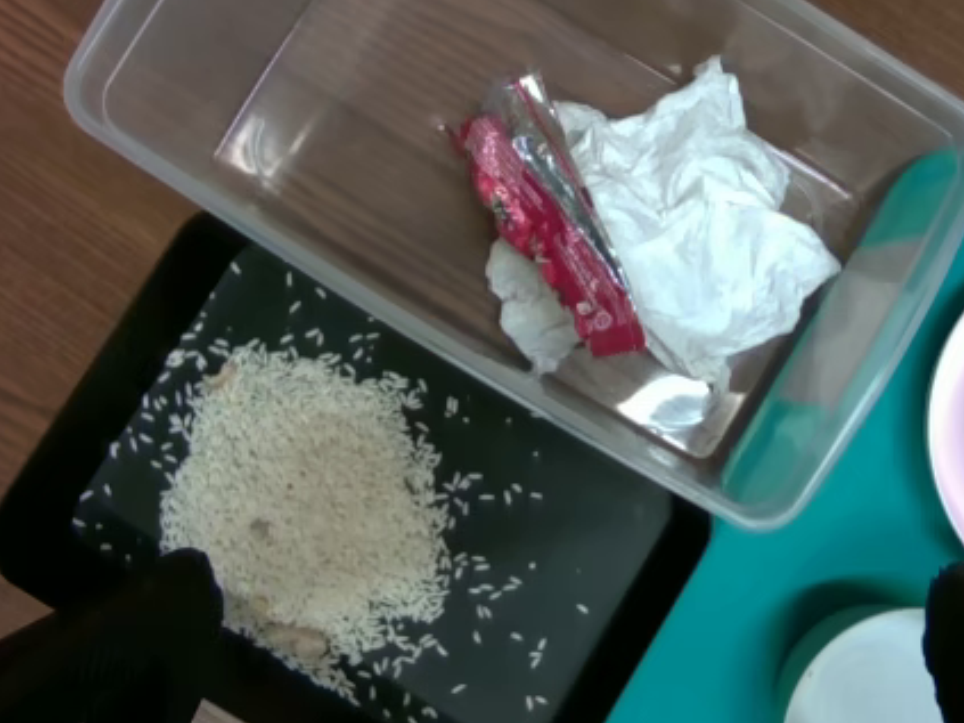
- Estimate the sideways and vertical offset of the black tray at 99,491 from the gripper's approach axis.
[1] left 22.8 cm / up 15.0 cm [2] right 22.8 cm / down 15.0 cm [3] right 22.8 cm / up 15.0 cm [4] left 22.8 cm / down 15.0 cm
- [4] left 22.8 cm / down 15.0 cm
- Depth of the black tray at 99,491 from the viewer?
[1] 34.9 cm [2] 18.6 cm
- [1] 34.9 cm
